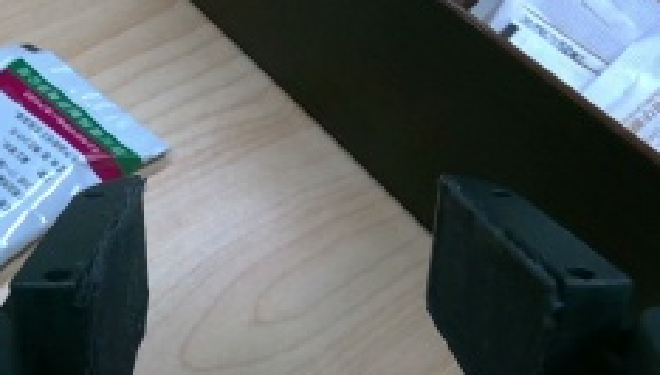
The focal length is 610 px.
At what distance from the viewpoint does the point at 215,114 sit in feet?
0.631

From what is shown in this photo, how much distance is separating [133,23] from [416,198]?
0.117 m

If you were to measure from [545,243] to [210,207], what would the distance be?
4.23 inches

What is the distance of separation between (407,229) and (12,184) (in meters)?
0.109

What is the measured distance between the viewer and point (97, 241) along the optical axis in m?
0.080

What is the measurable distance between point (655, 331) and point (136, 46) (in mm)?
179

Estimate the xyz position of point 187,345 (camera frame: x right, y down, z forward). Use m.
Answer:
(-0.035, 0.039, 0.145)

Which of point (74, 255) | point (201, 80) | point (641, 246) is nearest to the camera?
point (74, 255)

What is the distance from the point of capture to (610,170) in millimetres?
125

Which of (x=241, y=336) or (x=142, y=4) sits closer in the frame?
(x=241, y=336)

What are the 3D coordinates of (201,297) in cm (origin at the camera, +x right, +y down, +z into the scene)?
(-3.3, 2.8, 15.4)

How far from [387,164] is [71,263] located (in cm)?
11.5

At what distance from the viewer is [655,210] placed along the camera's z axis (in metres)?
0.121

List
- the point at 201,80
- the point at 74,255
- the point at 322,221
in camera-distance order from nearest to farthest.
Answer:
the point at 74,255 → the point at 322,221 → the point at 201,80

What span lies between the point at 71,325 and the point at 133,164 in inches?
4.23

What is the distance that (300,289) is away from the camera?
0.160 metres

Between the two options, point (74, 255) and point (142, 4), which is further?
point (142, 4)

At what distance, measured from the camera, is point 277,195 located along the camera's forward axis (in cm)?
17.7

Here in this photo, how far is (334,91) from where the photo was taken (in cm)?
18.0

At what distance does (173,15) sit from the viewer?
0.218 m

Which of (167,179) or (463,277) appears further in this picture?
(167,179)

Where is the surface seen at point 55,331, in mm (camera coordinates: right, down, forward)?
(-33, 17, 69)

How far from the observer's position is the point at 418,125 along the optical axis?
0.523ft
